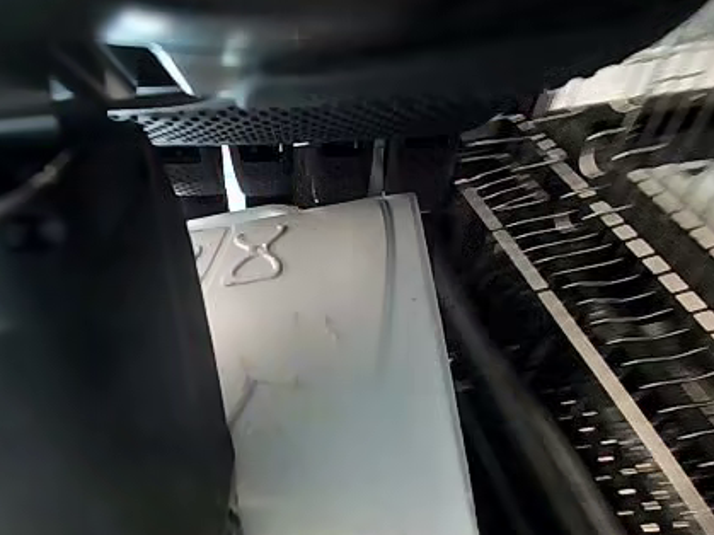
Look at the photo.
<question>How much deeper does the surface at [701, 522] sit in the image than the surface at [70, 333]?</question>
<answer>27.2 centimeters</answer>
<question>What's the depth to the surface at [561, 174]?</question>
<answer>56.3 centimeters</answer>
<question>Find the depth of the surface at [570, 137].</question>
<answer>60.8 centimeters</answer>
